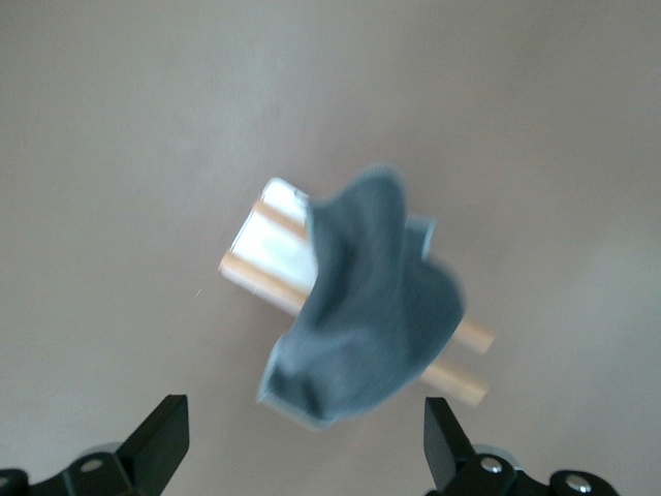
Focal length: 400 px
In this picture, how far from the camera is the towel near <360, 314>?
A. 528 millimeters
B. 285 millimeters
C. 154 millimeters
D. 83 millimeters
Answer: B
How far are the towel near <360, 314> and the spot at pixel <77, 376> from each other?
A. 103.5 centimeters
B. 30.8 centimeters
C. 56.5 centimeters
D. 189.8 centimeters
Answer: B
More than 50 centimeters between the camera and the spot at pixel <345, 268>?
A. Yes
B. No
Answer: B
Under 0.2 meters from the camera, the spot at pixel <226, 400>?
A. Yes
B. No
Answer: B
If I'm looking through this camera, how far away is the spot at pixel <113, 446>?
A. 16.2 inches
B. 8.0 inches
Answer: A
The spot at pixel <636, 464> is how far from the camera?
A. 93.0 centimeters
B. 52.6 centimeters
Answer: B
